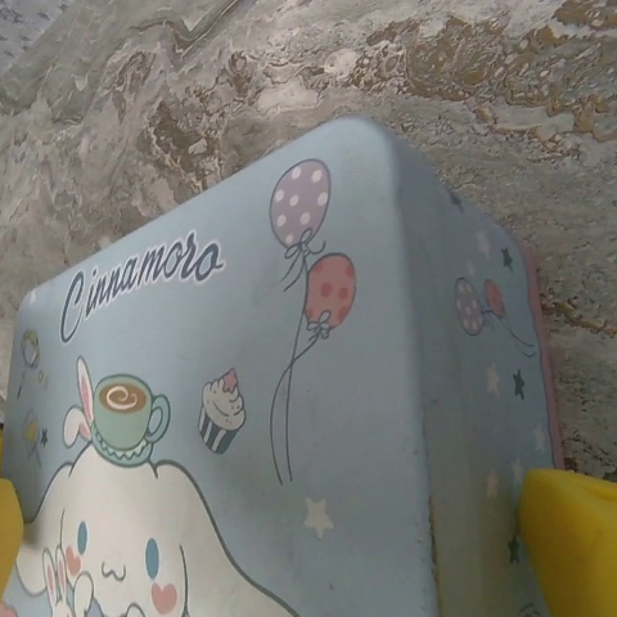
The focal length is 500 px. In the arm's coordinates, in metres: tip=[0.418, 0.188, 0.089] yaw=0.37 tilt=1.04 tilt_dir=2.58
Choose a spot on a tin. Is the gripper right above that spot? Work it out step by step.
Tin: pixel (364, 386)
Going straight down, the gripper lands at: (268, 499)
Error right in the picture ~ 0.026 m
Error up in the picture ~ 0.017 m
Picture right, in the arm's axes = (cos(yaw), sin(yaw)) = (cos(0.37), sin(0.37)) = (0.932, 0.362)
Picture up, in the arm's axes = (-sin(yaw), cos(yaw)) = (-0.362, 0.932)
Move = error right * picture right + error up * picture up = 0.026 * (0.932, 0.362) + 0.017 * (-0.362, 0.932) = (0.018, 0.025) m
Target = tip + move = (0.418, 0.188) + (0.018, 0.025) = (0.436, 0.213) m
Distance to move = sqrt(0.018**2 + 0.025**2) = 0.031 m
Lined up (within 0.02 m)? 0.031 >= 0.02, so no
